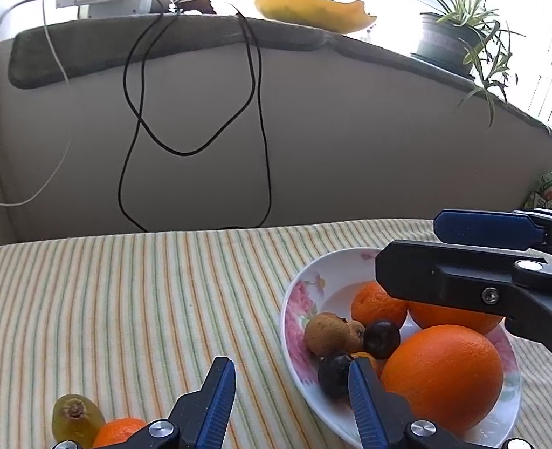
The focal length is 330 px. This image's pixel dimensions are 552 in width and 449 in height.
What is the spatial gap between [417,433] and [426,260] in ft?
0.165

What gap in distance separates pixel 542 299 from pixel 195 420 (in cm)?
9.7

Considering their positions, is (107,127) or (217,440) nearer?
(217,440)

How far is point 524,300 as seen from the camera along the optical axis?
64mm

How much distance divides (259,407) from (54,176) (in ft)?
1.385

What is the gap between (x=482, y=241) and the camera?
142 millimetres

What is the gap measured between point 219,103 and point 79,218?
26.7 cm

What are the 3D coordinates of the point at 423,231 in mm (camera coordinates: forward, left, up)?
(366, -174, -4)

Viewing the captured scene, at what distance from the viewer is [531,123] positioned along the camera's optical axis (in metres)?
0.592

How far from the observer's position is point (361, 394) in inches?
3.49

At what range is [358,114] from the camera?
1.618 feet

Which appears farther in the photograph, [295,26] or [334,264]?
[295,26]

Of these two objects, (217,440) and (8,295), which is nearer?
(217,440)

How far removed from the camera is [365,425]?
78 mm

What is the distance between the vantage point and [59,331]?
18.1 centimetres

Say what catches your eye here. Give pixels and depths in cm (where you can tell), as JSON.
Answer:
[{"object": "yellow-green fruit", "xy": [75, 417], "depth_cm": 11.8}, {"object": "window sill", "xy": [190, 38]}, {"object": "yellow dish", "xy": [314, 11], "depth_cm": 41.2}, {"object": "plate", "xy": [298, 299], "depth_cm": 20.5}, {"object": "potted plant", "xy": [454, 38]}, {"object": "small mandarin", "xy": [117, 432], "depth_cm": 11.6}]

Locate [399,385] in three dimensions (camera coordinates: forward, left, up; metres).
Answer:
(0.144, -0.062, -0.079)

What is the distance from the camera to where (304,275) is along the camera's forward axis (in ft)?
0.720
